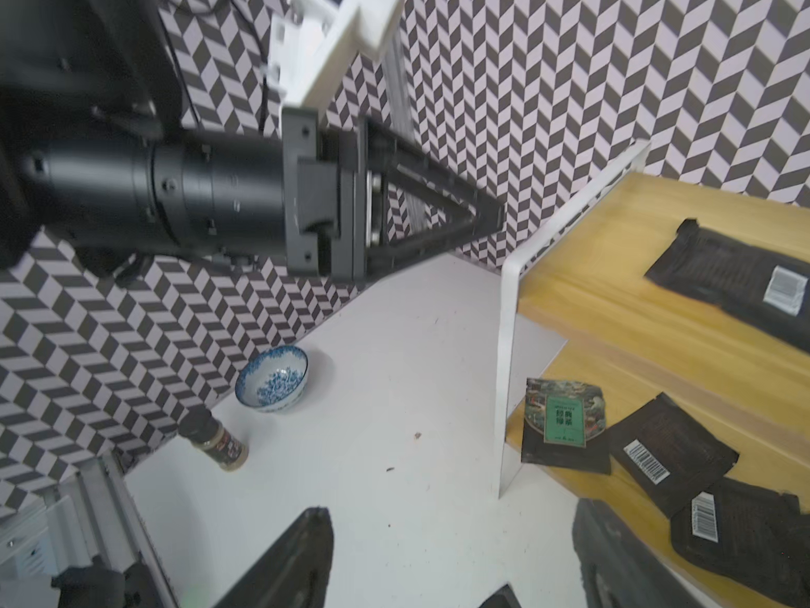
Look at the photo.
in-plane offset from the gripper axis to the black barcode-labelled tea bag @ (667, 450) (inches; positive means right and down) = 7.9, 5.6
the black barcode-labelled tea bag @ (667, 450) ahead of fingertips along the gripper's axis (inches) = 6.3
